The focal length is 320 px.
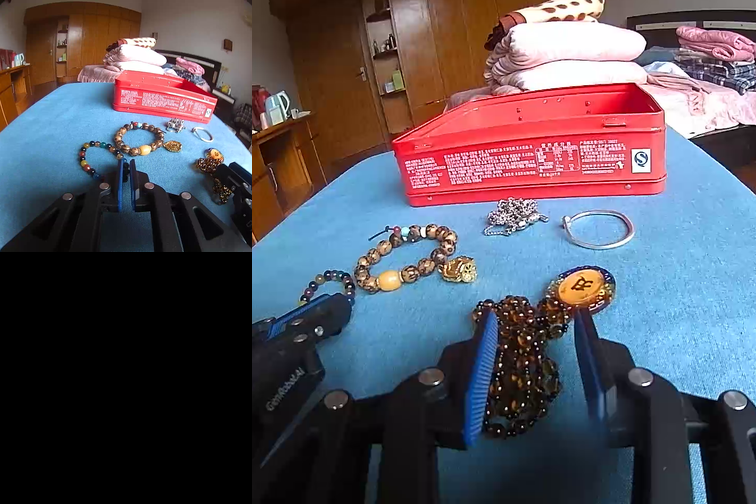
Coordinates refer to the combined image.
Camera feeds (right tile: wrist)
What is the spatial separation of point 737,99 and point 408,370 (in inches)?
69.65

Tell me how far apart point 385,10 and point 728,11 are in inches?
131.03

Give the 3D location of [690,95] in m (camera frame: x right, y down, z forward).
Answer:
(0.791, -0.676, 1.081)

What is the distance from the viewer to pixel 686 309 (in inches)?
5.34

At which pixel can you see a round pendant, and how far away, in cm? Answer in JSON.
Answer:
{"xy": [582, 289], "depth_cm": 15.4}

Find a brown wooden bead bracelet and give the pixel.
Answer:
[407,258]

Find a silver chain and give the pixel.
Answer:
(514,214)

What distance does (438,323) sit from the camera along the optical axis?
16.7 centimetres

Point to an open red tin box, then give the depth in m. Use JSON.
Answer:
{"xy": [534, 159], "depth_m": 0.250}

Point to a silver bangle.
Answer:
[599, 227]

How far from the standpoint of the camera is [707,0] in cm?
159.9

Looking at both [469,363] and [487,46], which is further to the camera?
[487,46]

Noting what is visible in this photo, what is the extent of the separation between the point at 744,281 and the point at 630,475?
122 millimetres

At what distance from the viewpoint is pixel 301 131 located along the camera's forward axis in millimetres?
1756

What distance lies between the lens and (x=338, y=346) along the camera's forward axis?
0.163m

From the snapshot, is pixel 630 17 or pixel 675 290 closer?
pixel 675 290

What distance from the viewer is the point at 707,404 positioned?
65mm

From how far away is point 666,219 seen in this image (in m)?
0.204

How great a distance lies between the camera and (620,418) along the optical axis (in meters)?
0.066

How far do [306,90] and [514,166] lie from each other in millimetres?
4141

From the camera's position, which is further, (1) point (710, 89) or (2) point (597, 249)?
(1) point (710, 89)

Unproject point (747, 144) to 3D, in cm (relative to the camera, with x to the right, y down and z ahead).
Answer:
(132.0, -58.7, 129.5)
